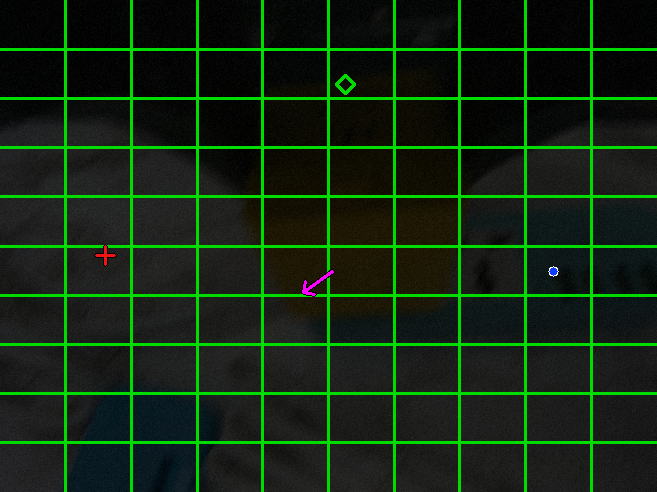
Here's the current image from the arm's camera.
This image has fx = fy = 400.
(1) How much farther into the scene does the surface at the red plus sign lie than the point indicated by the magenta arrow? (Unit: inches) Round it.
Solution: 4 in
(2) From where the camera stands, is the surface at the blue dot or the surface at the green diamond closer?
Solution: The surface at the green diamond
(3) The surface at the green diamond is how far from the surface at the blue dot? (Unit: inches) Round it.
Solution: 5 in
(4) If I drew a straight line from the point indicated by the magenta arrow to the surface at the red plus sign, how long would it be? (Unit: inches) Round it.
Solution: 7 in
